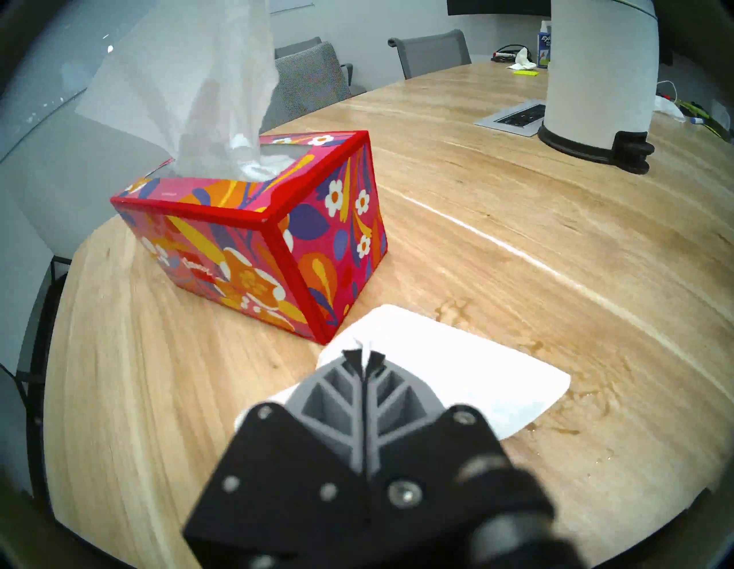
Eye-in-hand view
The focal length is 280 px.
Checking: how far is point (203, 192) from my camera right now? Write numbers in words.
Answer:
Seventeen centimetres
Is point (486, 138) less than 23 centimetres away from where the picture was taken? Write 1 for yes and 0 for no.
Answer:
0
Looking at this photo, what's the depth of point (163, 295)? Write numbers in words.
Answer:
Thirty centimetres
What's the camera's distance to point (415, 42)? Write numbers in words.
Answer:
Ninety-four centimetres
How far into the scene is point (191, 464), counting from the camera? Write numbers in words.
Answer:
Seventeen centimetres
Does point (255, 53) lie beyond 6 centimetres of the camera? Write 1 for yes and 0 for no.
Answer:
1
